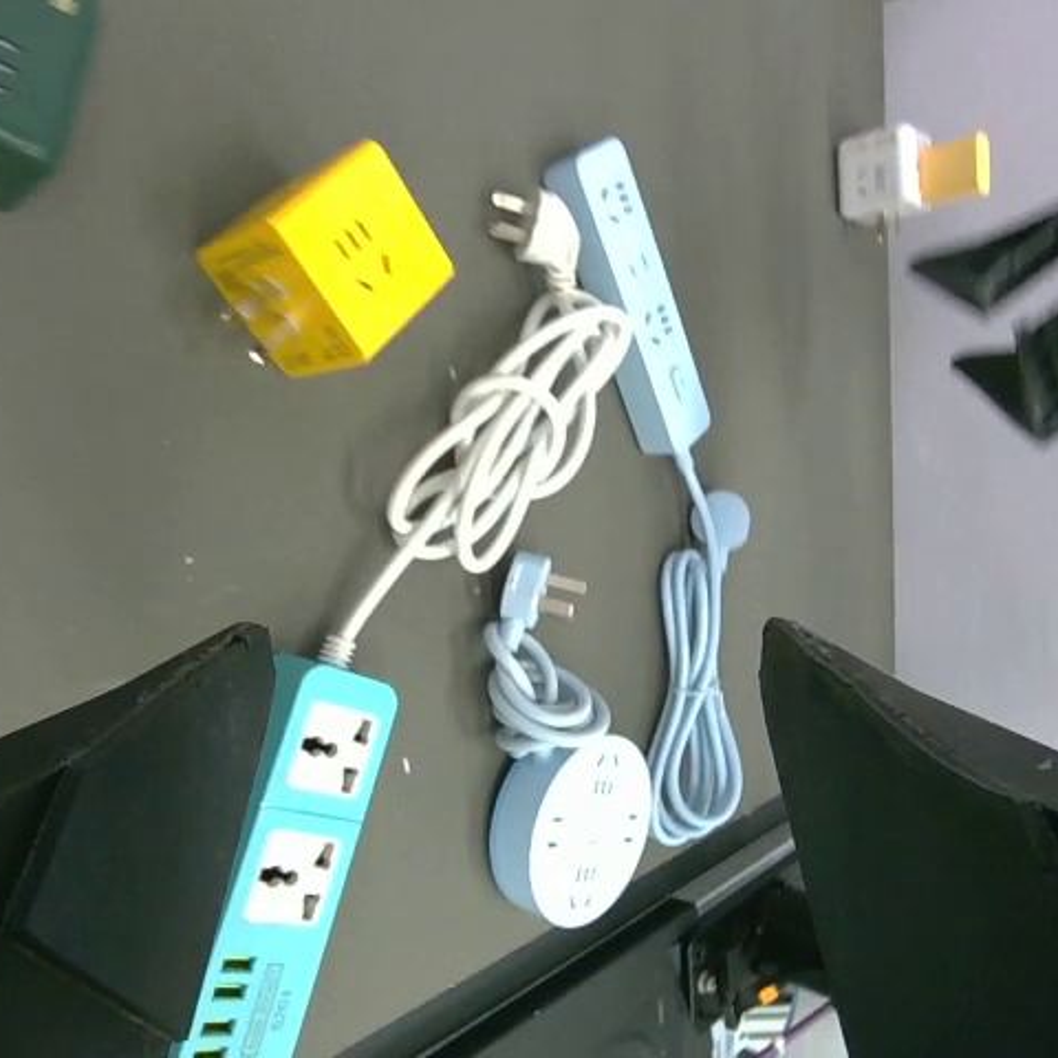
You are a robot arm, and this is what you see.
Which object is smaller, the yellow cube socket at (327, 270) or the white square socket at (292, 882), in terms of real physical size?
the white square socket
From the camera's view, does the yellow cube socket at (327, 270) sit to the right or to the left of the plug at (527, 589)?
left
Tell me if the white square socket at (292, 882) is up or down from the yellow cube socket at (327, 270) in this photo.
down
I need the white square socket at (292, 882) at the plug. Do I move it left or right in the picture?
right
